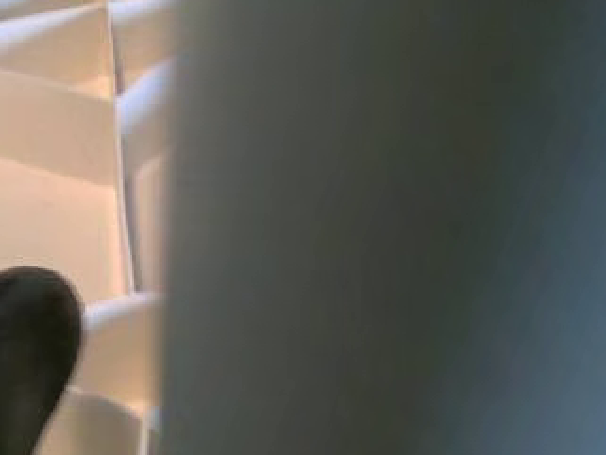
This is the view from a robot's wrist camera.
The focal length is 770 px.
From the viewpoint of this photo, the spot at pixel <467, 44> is 6.2 cm away.
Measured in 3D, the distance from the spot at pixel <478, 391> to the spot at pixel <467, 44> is 3.0 cm.
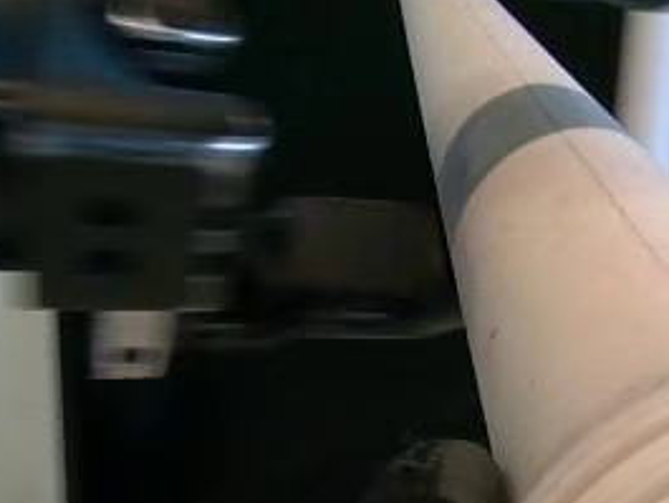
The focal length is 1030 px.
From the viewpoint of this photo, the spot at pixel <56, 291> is 13.4 cm away.
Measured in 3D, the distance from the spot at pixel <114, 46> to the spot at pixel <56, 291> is 3.1 cm.
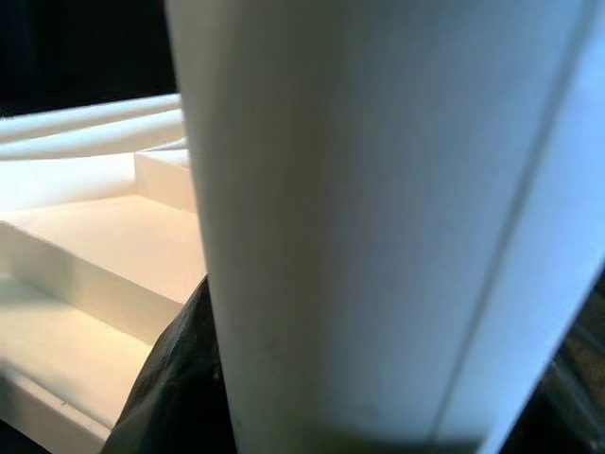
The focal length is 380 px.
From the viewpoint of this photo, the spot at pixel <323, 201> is 4.6 cm away.
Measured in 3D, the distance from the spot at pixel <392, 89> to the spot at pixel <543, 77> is 1.5 cm.
